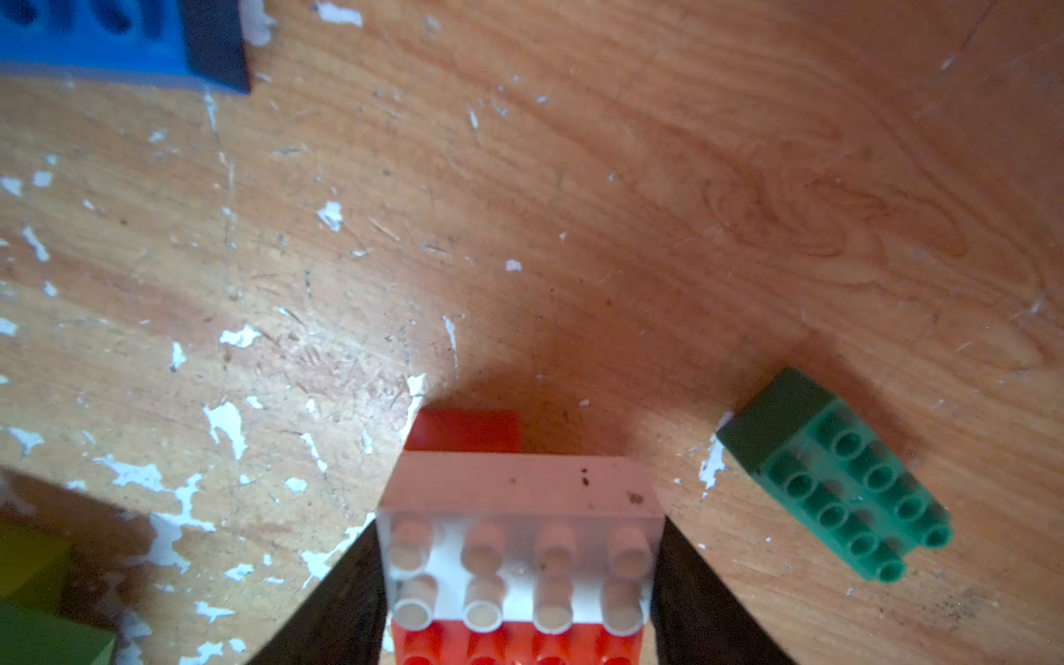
Q: Is the dark green lego brick at (799, 441) sitting left or right of the white lego brick at (511, 536) in the photo?
(A) right (B) left
A: A
Q: Considering the gripper fingers open to 1.5 centimetres, is the dark green lego brick at (799, 441) narrow enough to fit between them?
(A) Yes (B) No
A: B
